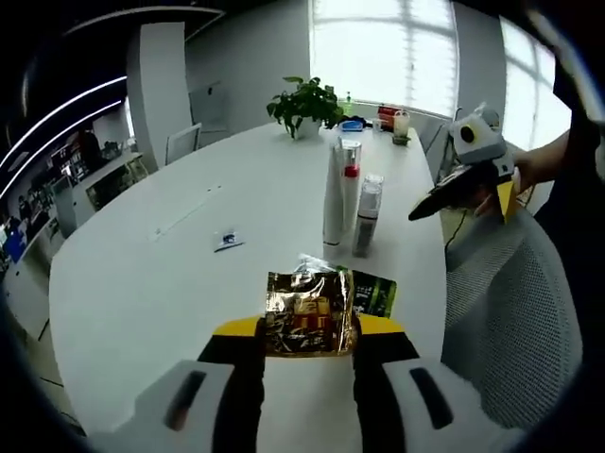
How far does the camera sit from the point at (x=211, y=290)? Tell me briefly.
Looks like 27.3 centimeters.

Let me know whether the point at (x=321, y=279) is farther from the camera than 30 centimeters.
nope

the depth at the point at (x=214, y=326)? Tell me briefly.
About 22.6 centimeters from the camera.

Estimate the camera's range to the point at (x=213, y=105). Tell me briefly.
Approximately 263.6 centimeters.

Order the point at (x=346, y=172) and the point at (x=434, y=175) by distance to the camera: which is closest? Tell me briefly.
Pretty sure it's the point at (x=346, y=172).

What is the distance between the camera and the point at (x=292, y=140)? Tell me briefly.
I'd say 95.9 centimeters.

